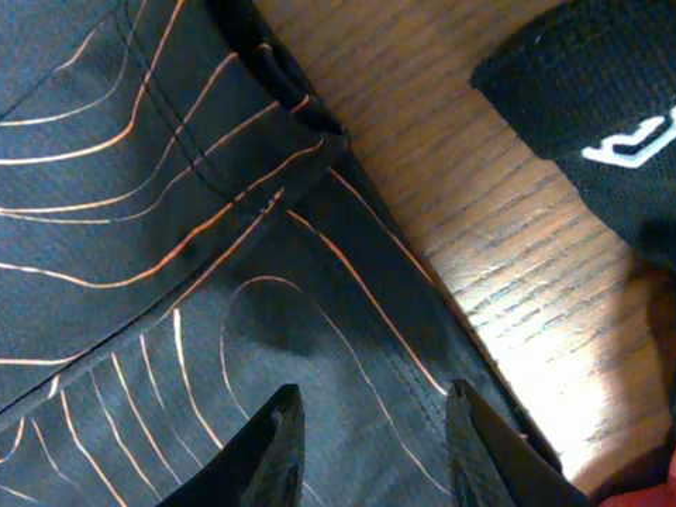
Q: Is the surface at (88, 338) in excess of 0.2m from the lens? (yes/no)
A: no
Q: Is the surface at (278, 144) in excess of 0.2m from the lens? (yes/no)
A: no
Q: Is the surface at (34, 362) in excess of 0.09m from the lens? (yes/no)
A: yes
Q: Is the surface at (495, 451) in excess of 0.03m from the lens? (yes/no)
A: yes
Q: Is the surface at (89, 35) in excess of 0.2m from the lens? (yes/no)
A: no
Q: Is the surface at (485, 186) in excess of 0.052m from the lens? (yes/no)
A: yes
